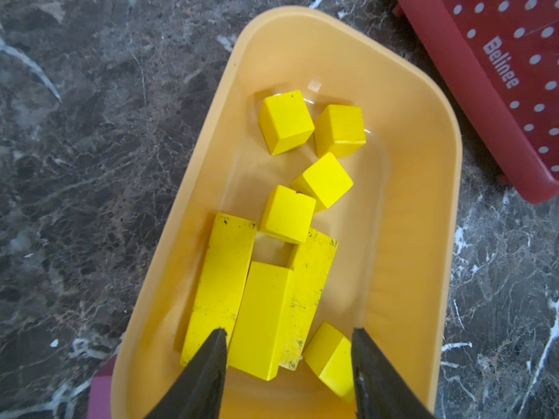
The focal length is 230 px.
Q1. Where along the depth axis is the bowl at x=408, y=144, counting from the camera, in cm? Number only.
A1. 19.8

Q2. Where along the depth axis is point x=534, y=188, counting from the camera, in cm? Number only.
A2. 22.3

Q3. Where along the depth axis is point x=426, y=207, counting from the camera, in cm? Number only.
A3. 17.1

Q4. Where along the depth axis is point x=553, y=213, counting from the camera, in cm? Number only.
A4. 27.6

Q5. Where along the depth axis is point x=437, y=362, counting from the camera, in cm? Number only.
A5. 13.4

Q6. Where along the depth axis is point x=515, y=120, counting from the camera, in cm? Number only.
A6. 21.1

